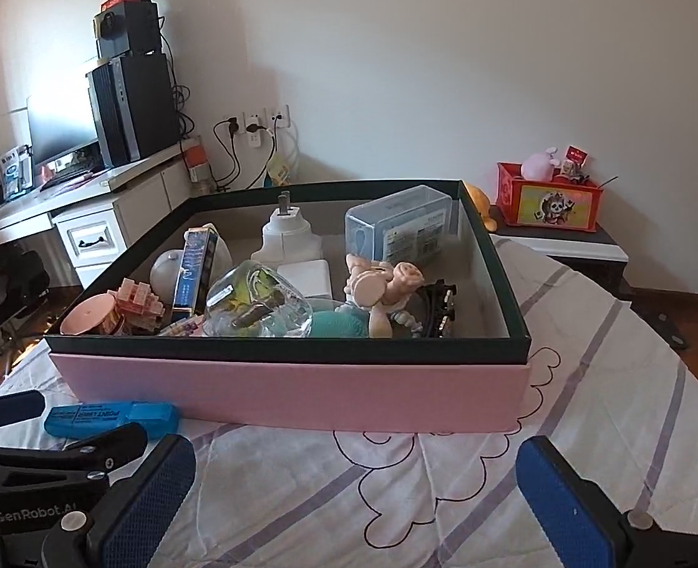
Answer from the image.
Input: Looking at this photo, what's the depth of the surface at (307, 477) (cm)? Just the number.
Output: 16.1
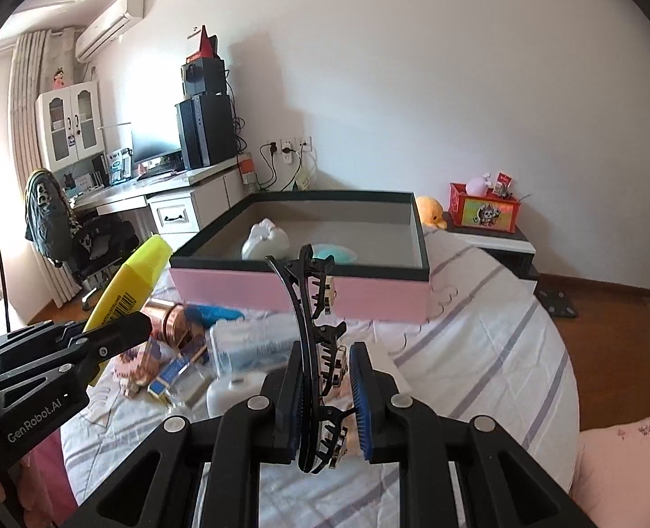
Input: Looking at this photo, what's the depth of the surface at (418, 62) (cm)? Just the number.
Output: 101.5
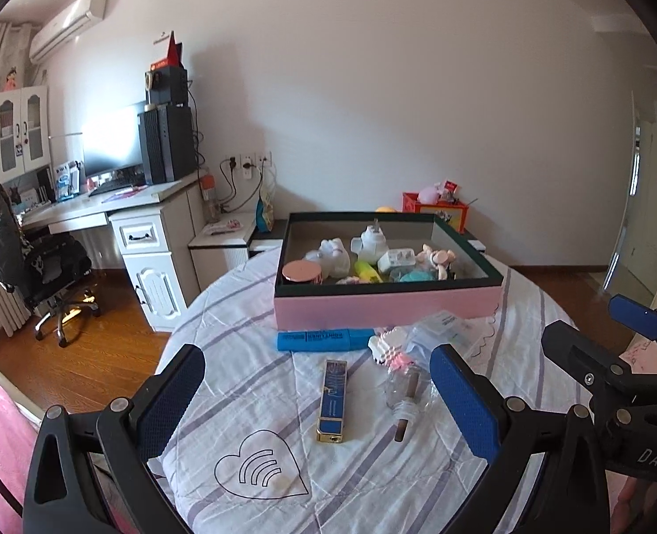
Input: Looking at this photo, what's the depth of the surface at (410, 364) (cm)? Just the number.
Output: 23.3
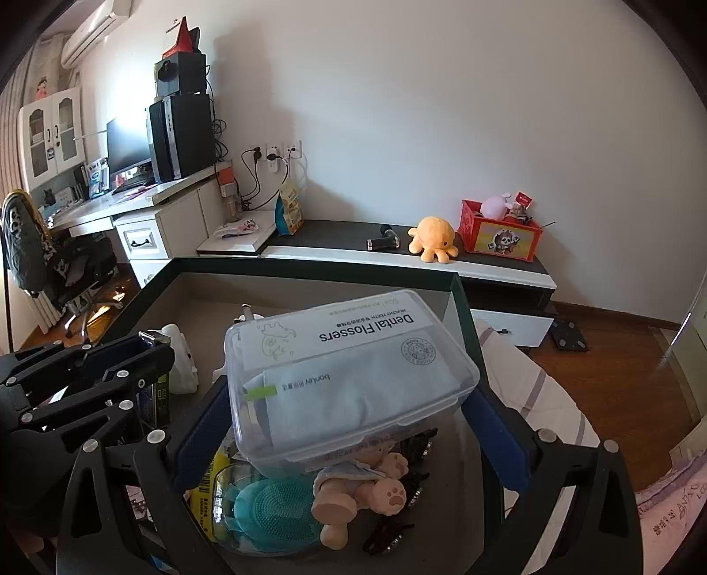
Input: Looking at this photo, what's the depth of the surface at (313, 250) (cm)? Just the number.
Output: 100.3
